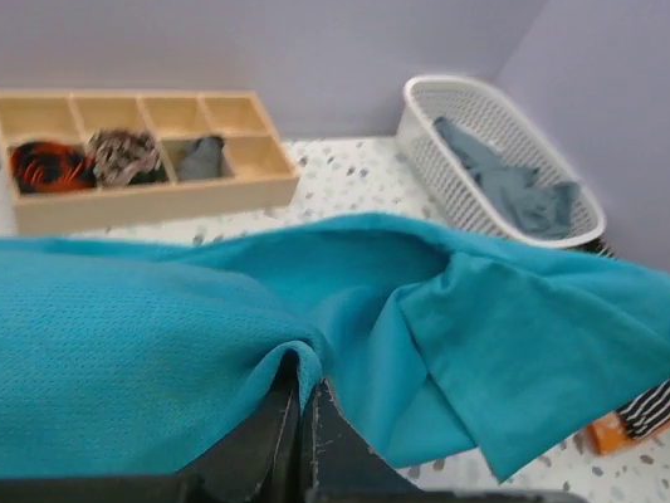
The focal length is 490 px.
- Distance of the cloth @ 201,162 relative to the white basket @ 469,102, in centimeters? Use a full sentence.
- The white basket @ 469,102 and the cloth @ 201,162 sit about 51.7 centimeters from each other.
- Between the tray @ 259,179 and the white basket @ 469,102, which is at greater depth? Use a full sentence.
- Comparing the tray @ 259,179 with the white basket @ 469,102, the object at greater depth is the white basket.
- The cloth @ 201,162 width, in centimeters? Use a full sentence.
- The cloth @ 201,162 measures 4.4 centimeters across.
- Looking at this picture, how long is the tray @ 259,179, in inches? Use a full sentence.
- The length of the tray @ 259,179 is about 12.1 inches.
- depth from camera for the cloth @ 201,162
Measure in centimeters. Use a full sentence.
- Seen from the camera, the cloth @ 201,162 lies at a depth of 56.7 centimeters.
